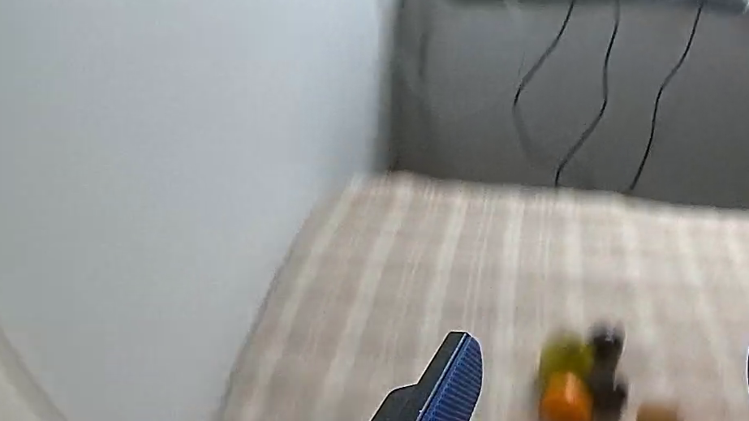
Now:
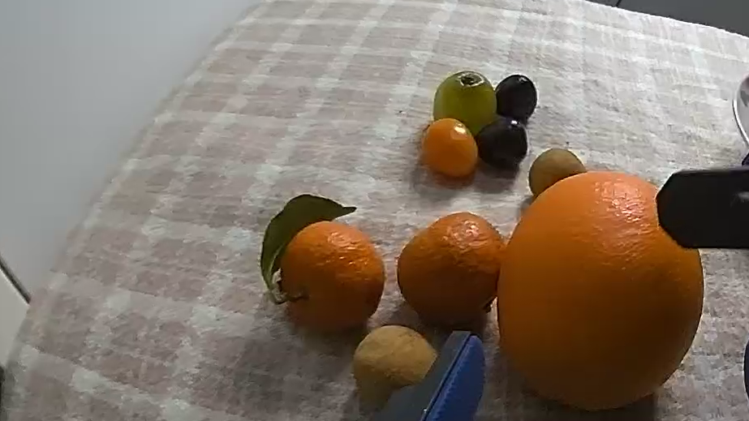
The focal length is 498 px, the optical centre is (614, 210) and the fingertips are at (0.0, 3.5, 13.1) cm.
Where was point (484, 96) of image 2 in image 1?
[581, 349]
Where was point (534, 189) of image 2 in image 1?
out of view
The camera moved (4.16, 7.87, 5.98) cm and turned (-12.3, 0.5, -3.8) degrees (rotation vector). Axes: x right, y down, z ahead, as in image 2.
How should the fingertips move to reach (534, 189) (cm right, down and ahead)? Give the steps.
Same point in image 1: out of view, so can't triangulate
Estimated depth: about 21.3 cm
Right of the camera = (x - centre x) * depth / focal length = (534 - 614) * 21.3 / 498 = -3.4 cm
Down from the camera = (y - centre y) * depth / focal length = (189 - 210) * 21.3 / 498 = -0.9 cm
Offset = (right, down, depth) - fingertips = (-3.4, -0.9, 21.3) - (0.0, 3.5, 13.1) = (-3.4, -4.4, 8.2) cm
Between the fingers? no
